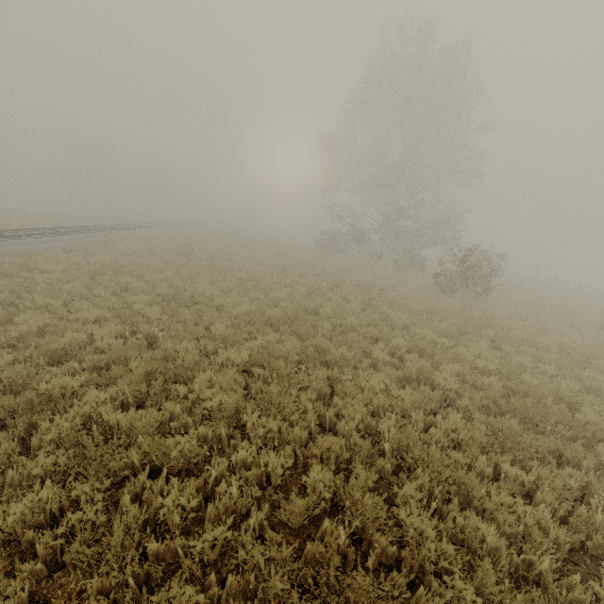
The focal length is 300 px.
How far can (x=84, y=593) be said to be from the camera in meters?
2.79

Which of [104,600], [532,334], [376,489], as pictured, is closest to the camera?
[104,600]

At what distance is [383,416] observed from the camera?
18.7 ft

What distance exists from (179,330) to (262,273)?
8.82 metres

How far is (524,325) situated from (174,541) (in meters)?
14.6

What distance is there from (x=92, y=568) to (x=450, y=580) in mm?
3709

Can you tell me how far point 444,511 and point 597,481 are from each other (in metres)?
2.58

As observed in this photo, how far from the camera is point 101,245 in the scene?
1772 cm

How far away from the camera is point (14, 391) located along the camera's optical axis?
203 inches

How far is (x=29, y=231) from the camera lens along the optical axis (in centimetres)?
1825

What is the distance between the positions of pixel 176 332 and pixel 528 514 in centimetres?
726

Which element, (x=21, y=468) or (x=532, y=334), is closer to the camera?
(x=21, y=468)

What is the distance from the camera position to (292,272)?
17.8m

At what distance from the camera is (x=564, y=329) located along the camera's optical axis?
1305cm

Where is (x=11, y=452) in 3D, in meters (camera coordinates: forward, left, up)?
(3.82, 3.67, -1.91)

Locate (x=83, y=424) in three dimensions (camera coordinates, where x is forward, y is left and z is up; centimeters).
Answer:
(480, 348, -194)

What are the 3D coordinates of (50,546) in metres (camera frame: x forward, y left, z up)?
(2.99, 2.49, -2.42)

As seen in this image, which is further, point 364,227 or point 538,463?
point 364,227

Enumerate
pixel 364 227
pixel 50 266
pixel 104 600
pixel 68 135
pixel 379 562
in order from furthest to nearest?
1. pixel 68 135
2. pixel 364 227
3. pixel 50 266
4. pixel 379 562
5. pixel 104 600

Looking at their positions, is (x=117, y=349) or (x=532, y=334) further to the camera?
(x=532, y=334)

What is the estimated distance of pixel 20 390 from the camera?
5.22 meters

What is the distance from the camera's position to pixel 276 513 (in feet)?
11.7

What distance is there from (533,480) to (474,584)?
7.89ft
